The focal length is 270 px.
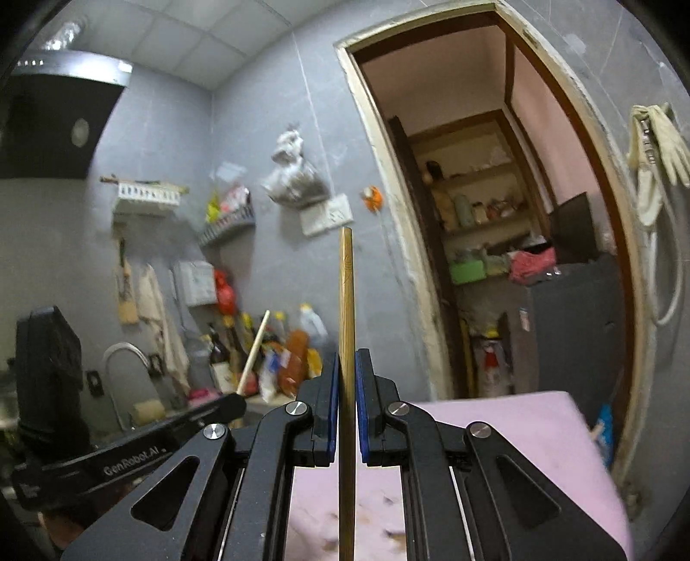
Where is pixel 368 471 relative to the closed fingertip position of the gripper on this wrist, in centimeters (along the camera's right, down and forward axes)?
(3.6, 22.3, 18.2)

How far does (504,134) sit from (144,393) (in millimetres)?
2502

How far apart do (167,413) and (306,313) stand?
586mm

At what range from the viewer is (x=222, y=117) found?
3.418 feet

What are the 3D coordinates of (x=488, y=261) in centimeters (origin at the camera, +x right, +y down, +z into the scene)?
(102.0, -18.9, 164.9)

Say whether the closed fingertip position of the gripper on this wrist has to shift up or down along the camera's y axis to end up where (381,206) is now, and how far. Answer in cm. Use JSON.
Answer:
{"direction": "up", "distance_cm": 26.9}

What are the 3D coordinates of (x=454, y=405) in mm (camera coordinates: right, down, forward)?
(209, 218, 427)

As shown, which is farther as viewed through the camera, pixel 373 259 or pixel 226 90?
pixel 226 90

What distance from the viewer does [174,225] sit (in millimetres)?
869

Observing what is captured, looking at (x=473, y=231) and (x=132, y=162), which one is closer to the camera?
(x=132, y=162)

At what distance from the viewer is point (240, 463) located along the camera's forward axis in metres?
0.062

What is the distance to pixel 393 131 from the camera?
1469 mm

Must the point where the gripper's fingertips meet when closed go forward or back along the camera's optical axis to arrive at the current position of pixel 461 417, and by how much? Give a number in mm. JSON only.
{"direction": "forward", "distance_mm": 250}

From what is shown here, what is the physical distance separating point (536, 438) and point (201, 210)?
1.268m

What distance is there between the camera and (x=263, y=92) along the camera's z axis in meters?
0.906

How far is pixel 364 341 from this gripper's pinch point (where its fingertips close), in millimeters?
661

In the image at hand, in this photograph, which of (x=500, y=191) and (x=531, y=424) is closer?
(x=531, y=424)

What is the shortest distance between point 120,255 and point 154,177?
36.3cm

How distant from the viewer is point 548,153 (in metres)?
1.055

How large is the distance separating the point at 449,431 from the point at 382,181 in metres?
0.743

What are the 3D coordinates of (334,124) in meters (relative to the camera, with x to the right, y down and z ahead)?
(-0.025, -0.546, 0.766)

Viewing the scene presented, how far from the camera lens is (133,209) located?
0.671 m

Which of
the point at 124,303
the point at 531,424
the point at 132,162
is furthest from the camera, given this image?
the point at 132,162

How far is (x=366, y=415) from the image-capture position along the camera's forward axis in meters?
0.078

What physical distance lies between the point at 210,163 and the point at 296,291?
796 millimetres

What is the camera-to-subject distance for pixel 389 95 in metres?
1.681

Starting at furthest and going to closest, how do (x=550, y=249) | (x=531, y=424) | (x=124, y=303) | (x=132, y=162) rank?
(x=550, y=249) → (x=132, y=162) → (x=124, y=303) → (x=531, y=424)
